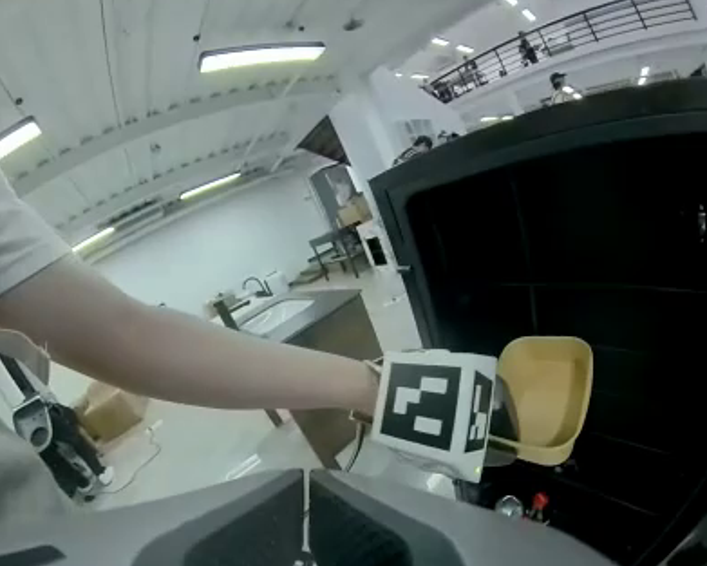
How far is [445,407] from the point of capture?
149mm

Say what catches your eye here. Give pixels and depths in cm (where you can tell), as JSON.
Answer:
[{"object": "container", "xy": [545, 395], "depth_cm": 29.2}, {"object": "fridge", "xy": [641, 292]}]

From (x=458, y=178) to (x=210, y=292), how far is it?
471.5 cm

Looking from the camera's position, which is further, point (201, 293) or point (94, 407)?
point (201, 293)

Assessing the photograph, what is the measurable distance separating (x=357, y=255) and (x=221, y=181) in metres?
2.669

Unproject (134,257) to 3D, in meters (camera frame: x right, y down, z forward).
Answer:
(-3.532, -0.544, 3.671)

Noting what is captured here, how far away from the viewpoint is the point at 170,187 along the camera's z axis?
12.096ft

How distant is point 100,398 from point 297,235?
13.222 feet

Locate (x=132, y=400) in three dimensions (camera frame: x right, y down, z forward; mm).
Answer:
(-2549, 1302, 2355)

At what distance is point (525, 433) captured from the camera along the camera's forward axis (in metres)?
0.267

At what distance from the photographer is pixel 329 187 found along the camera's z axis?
4.996 metres

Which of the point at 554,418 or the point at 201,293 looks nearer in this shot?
the point at 554,418

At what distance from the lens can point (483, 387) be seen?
6.28 inches

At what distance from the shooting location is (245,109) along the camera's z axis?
125.20 inches

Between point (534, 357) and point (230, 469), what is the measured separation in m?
1.873

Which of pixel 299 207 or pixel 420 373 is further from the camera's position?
pixel 299 207

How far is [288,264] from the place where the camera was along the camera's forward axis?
16.157 ft

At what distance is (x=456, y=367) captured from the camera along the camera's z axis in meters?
0.155
